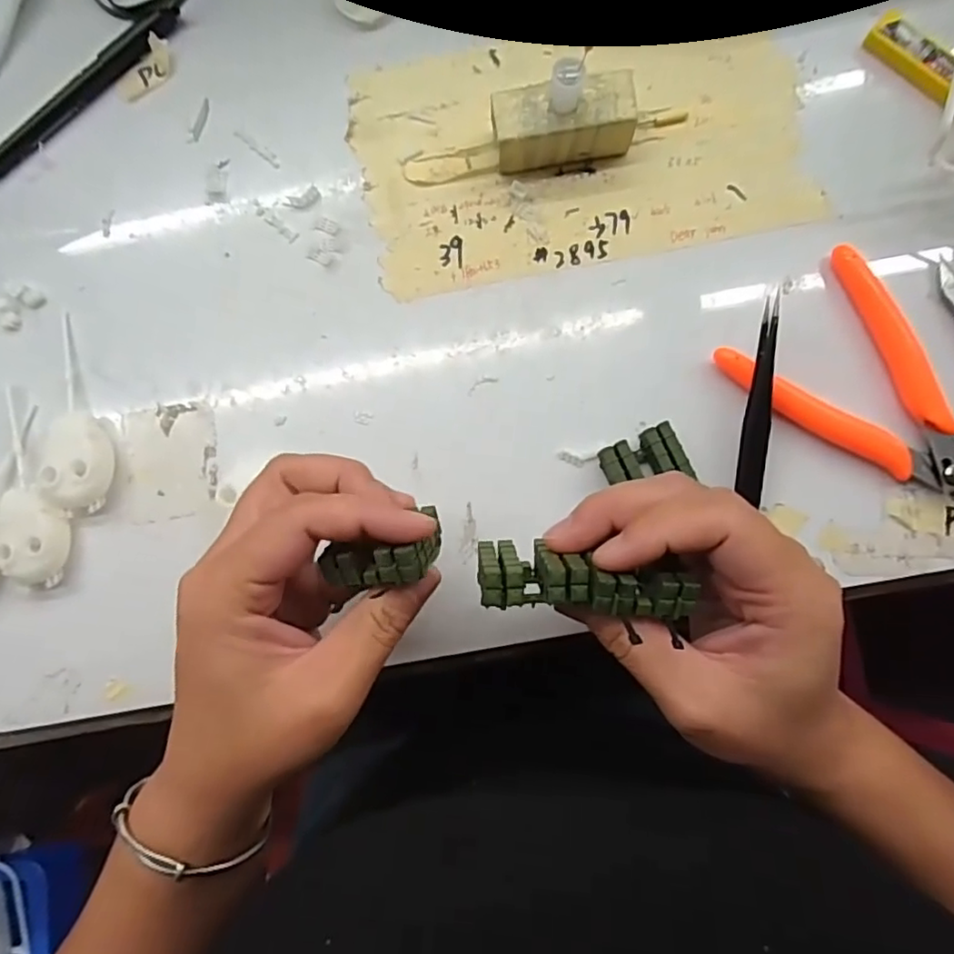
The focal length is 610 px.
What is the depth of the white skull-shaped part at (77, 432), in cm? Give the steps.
Edge pixels: (68, 313), (38, 488)
Actual size: about 8.3 cm
Apparent size = sqrt((68 - 38)^2 + (488 - 313)^2) = 178 px
Depth = focal length * actual size / apparent size = 610 * 8.3 / 178 = 28.4 cm
